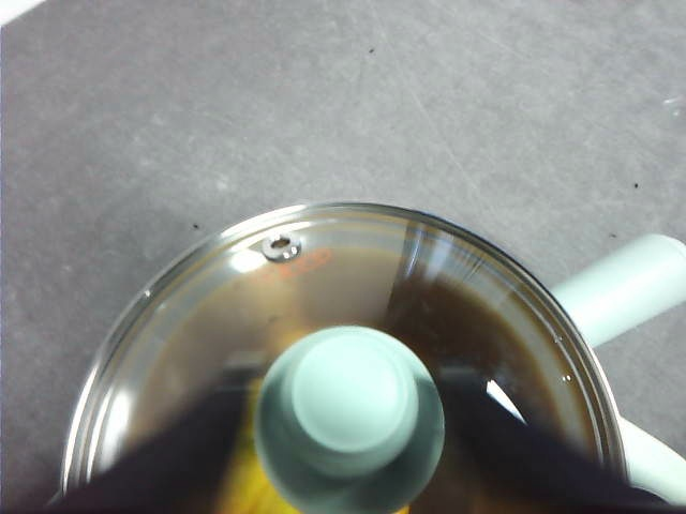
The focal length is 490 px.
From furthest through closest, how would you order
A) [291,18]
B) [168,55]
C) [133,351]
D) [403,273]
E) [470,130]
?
1. [291,18]
2. [168,55]
3. [470,130]
4. [403,273]
5. [133,351]

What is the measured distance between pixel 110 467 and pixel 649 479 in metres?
0.225

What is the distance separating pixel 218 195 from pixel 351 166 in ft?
0.332

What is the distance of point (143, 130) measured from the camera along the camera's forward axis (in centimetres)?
38.2

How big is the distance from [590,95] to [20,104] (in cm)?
46.7

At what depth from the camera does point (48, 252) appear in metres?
0.330

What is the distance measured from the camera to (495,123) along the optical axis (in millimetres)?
394

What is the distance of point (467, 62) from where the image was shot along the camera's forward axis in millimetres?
428

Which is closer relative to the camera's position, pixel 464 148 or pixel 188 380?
pixel 188 380

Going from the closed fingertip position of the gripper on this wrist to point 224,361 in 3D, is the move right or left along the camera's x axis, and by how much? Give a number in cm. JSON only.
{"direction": "left", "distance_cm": 4.1}

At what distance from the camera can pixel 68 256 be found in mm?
328

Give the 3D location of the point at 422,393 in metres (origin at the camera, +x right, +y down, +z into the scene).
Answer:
(0.017, 0.032, 0.114)

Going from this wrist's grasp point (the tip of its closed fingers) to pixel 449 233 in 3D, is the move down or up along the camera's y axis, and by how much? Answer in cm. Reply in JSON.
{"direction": "up", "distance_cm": 3.8}

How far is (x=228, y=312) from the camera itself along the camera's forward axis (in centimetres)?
15.8

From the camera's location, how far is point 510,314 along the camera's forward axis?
0.543ft

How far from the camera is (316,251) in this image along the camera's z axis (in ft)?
0.551

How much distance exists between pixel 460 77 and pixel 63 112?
32.6 cm

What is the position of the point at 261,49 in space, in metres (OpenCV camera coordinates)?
(-0.079, -0.184, 0.431)

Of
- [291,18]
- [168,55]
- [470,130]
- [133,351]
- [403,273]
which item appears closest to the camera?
[133,351]

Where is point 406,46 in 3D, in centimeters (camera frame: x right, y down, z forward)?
(5.0, -18.9, 43.8)

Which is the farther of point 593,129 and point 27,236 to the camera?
point 593,129

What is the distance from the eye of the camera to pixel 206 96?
15.81 inches

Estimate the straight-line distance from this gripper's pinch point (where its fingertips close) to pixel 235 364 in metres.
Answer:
0.048

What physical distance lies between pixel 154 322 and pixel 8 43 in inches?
16.66

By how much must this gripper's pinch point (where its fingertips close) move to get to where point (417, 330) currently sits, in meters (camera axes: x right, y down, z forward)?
(0.022, -0.004, 0.046)

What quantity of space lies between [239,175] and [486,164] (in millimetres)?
187

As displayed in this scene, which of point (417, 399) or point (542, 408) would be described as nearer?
point (417, 399)
